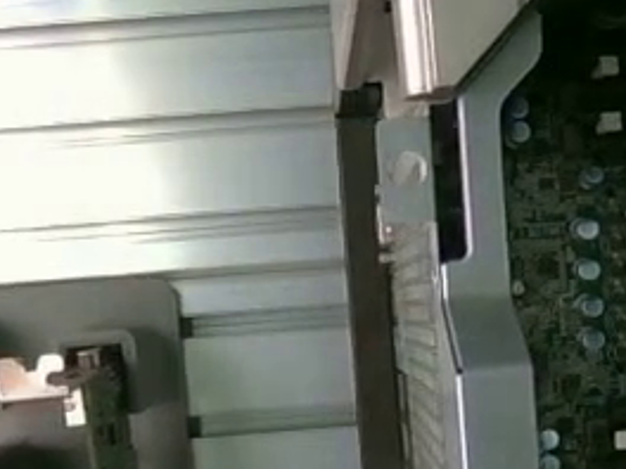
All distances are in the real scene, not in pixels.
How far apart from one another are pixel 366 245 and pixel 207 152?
0.074 metres

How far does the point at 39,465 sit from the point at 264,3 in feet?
0.663

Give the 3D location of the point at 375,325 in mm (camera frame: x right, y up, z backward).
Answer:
(24, -35, -350)

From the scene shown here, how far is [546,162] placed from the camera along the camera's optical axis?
354 mm

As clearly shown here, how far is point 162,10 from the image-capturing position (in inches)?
14.88

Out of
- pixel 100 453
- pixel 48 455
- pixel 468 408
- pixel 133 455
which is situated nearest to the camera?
pixel 468 408

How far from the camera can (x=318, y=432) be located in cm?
36.5

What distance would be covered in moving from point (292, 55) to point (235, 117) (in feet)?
0.108

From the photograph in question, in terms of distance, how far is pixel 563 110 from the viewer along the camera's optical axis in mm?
352

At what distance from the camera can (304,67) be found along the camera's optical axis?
37.5 cm

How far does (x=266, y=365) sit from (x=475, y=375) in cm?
17.7

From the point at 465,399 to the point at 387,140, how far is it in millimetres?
63

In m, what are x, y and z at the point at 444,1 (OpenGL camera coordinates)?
(0.029, 0.051, -0.210)

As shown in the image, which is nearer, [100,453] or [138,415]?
[100,453]

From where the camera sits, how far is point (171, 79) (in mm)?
376

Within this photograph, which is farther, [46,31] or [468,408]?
[46,31]

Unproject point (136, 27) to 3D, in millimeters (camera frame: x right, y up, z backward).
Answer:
(-69, 81, -378)

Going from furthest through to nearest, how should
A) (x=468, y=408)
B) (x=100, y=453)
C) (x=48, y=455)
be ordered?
(x=48, y=455)
(x=100, y=453)
(x=468, y=408)

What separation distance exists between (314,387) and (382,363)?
0.033 m

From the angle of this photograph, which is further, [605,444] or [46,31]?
[46,31]

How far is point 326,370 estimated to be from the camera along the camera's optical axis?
14.43 inches

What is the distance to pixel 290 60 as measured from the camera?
0.375 meters

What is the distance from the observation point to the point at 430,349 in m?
0.243
